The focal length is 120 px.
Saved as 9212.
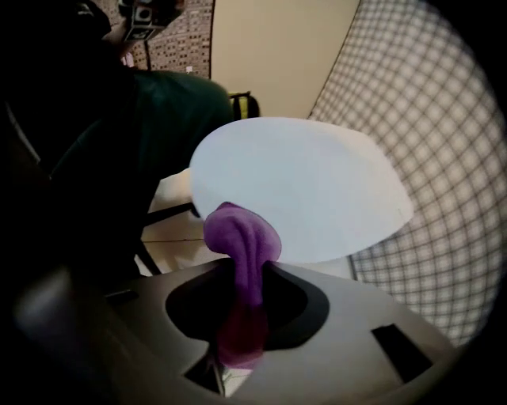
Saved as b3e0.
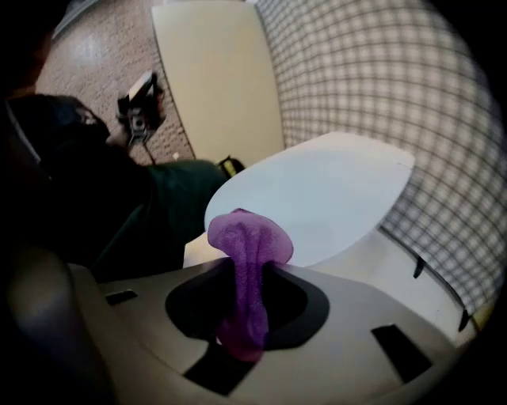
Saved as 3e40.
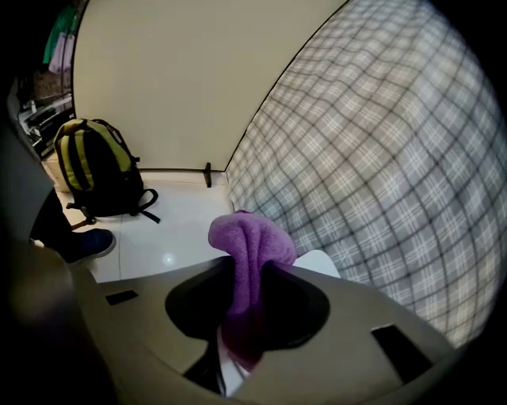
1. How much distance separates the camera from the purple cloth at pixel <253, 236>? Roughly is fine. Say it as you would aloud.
Ten centimetres
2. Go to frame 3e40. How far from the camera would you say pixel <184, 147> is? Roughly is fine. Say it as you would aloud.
Fifty-nine centimetres
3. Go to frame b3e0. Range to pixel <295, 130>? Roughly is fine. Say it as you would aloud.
Ninety-three centimetres
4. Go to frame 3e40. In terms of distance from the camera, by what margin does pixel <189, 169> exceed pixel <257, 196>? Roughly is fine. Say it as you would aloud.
Twenty-seven centimetres
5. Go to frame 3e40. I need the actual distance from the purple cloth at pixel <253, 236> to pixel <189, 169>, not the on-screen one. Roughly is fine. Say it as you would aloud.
Eighty-three centimetres
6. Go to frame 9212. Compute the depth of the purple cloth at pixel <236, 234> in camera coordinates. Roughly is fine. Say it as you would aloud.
Ten centimetres
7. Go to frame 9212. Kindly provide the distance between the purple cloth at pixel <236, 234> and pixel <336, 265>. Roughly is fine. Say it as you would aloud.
Eighty-four centimetres
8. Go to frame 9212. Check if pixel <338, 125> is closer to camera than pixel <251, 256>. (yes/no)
No
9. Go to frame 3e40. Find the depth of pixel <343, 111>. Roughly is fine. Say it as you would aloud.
Twenty-three centimetres
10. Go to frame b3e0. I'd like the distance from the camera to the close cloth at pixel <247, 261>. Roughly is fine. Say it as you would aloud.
Nine centimetres
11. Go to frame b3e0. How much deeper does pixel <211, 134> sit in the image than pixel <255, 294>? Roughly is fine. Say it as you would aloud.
Seventy-six centimetres
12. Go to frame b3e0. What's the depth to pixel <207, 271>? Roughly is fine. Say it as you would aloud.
Seven centimetres
